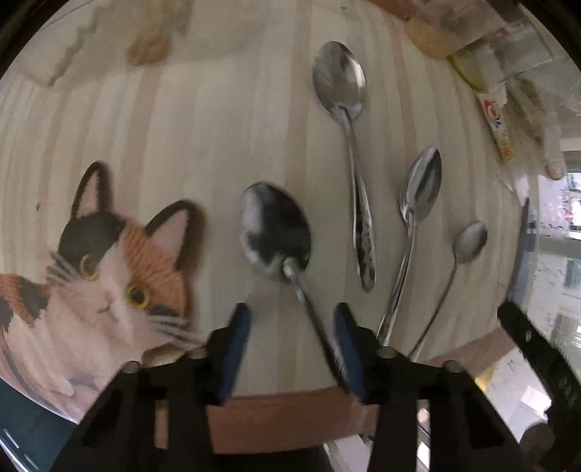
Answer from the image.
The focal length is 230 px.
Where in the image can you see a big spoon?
<275, 232>
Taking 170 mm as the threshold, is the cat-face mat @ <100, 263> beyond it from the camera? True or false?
False
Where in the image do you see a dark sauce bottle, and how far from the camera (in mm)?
There isn't a dark sauce bottle in this view.
